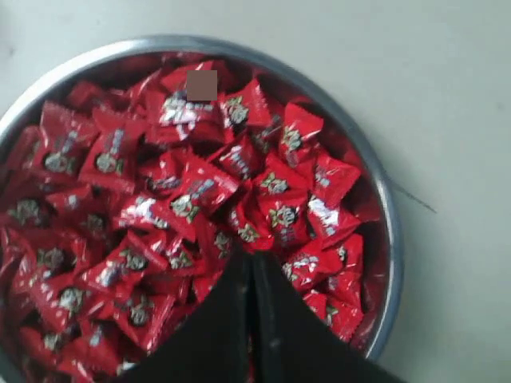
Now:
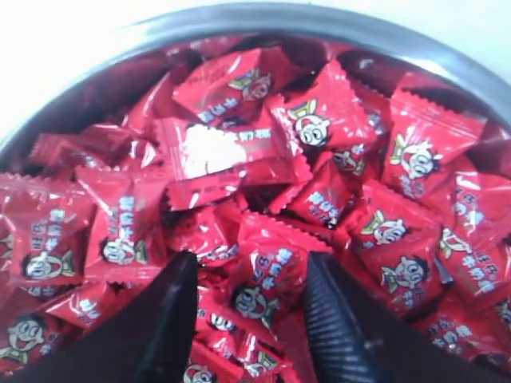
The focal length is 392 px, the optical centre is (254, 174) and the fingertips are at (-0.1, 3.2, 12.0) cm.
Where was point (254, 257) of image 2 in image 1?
[190, 181]
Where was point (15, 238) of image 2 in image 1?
[43, 141]
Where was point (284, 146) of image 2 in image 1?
[220, 119]
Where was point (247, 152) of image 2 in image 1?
[197, 115]
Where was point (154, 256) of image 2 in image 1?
[127, 173]
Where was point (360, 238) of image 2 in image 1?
[259, 188]
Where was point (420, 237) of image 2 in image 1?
[295, 194]
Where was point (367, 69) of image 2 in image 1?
[274, 88]
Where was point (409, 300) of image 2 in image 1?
[284, 235]
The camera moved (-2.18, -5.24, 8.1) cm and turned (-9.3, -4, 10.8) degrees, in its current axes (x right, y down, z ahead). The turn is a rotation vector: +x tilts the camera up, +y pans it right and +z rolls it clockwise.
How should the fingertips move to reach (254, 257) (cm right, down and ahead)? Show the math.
Same point in image 1: (190, 181)
Lens distortion: small
With the camera's turn undone = (190, 181) rotated by (9.3, 4, -10.8) degrees = (214, 127)
Disparity in y = 127 - 257 = -130 px
Pixels from centre = 127 - 174 = -47 px
Depth = (focal length * move down - pixels from centre * move ahead) / disparity = (392 * (-5.24) - (-47) * 8.1) / (-130) = (-2054.08 - (-380.7)) / (-130) = -1673.38 / (-130) = 12.9 cm
Right of the camera = (x - centre x) * depth / focal length = (254 - 254) * 12.9 / 392 = 0.0 cm
Down from the camera = (y - centre y) * depth / focal length = (257 - 174) * 12.9 / 392 = 2.7 cm
Offset = (right, down, depth) - fingertips = (0.0, 2.7, 12.9) - (-0.1, 3.2, 12.0) = (0.1, -0.5, 0.9) cm
If I closed now, would that point be between the fingertips? maybe
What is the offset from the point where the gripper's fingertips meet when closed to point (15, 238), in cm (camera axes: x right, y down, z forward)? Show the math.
Same point in image 1: (43, 141)
Lens distortion: small
With the camera's turn undone = (43, 141) rotated by (9.3, 4, -10.8) degrees = (65, 116)
Disparity in y = 116 - 238 = -122 px
Pixels from centre = 116 - 174 = -58 px
Depth = (focal length * move down - pixels from centre * move ahead) / disparity = (392 * (-5.24) - (-58) * 8.1) / (-122) = (-2054.08 - (-469.8)) / (-122) = -1584.28 / (-122) = 13.0 cm
Right of the camera = (x - centre x) * depth / focal length = (15 - 254) * 13.0 / 392 = -7.9 cm
Down from the camera = (y - centre y) * depth / focal length = (238 - 174) * 13.0 / 392 = 2.1 cm
Offset = (right, down, depth) - fingertips = (-7.9, 2.1, 13.0) - (-0.1, 3.2, 12.0) = (-7.8, -1.1, 1.0) cm
If I closed now, would that point be between the fingertips? no
